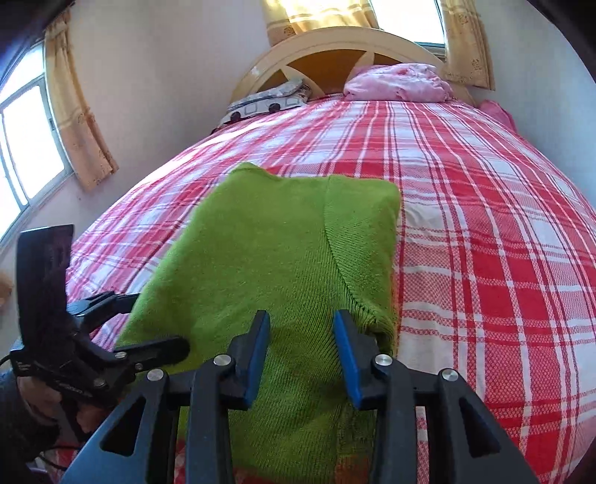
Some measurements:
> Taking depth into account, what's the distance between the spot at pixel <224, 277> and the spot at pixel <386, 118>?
63 centimetres.
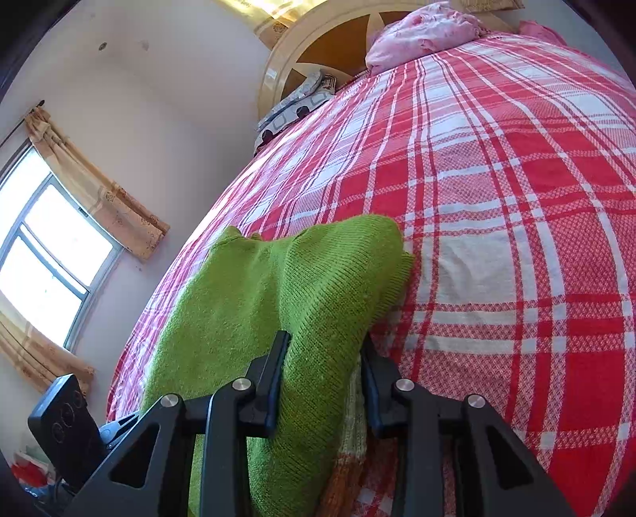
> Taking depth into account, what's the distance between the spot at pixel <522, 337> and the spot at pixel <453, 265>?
5 centimetres.
